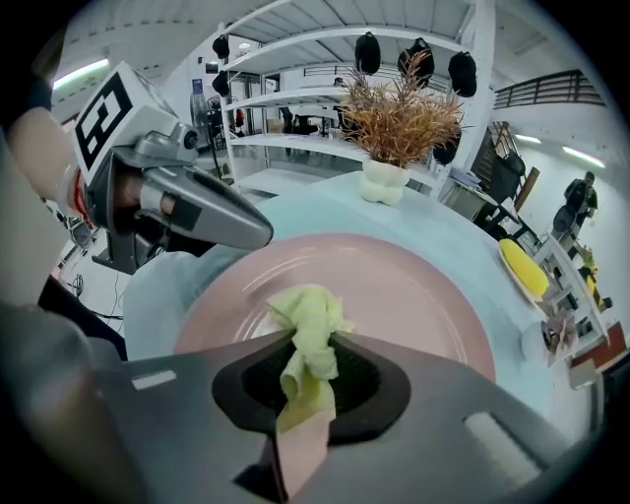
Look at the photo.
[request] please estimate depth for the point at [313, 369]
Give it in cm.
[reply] 7.4cm
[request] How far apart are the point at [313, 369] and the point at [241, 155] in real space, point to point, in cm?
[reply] 264.0cm
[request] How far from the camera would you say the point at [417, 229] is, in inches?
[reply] 9.3in
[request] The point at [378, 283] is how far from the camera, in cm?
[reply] 15.0cm
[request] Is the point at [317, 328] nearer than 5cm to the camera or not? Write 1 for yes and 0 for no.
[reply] 0
